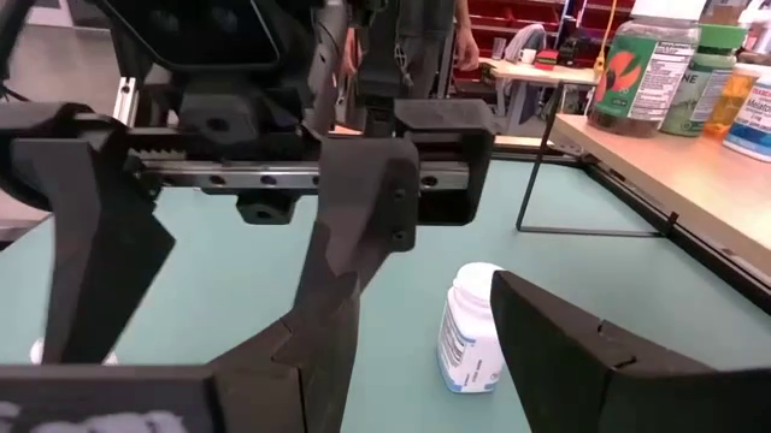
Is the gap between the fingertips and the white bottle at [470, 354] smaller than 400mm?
yes
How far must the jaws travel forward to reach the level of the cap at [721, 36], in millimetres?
270mm from the fingertips.
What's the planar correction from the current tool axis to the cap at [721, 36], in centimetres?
To center the cap at [721, 36] on the tool axis, the gripper moves 27.5cm right and 8.6cm up.
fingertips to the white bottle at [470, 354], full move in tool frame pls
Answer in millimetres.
The fingertips will meet the white bottle at [470, 354] after a gripper-frame move of 42mm right, 114mm down and 107mm forward.
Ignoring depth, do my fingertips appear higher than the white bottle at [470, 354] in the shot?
Yes.
